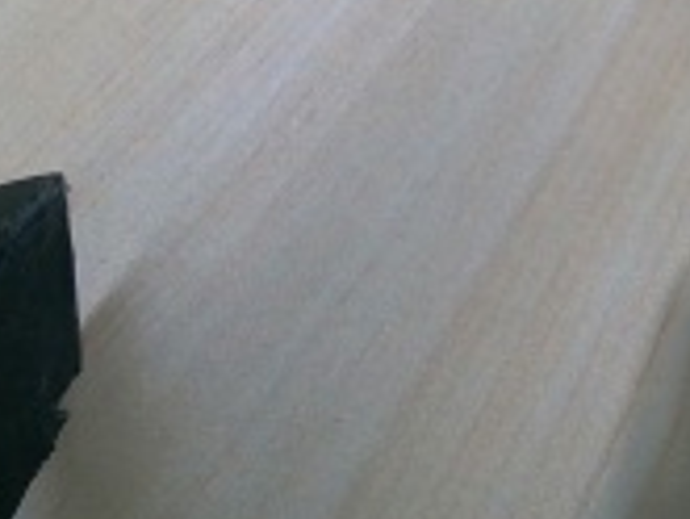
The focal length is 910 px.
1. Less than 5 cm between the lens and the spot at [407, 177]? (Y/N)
N
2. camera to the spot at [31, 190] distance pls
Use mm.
~85 mm
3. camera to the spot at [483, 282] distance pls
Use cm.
~11.0 cm
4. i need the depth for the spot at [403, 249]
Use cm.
~11.2 cm
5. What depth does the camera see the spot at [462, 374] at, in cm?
~10.6 cm
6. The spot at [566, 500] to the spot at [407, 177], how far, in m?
~0.042 m
